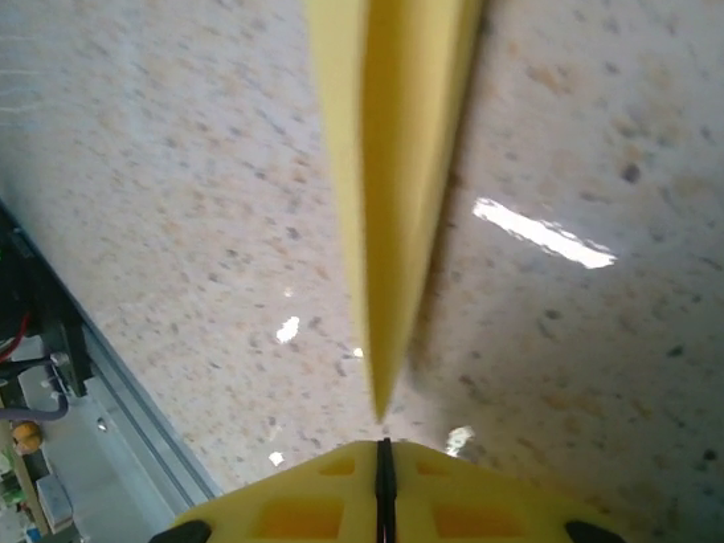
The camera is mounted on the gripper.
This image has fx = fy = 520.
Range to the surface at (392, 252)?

Its depth is about 8.3 cm.

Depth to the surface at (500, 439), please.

8.6 cm.

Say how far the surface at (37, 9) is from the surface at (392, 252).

The distance is about 20.2 cm.

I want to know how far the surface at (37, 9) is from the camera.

20.3 cm from the camera.

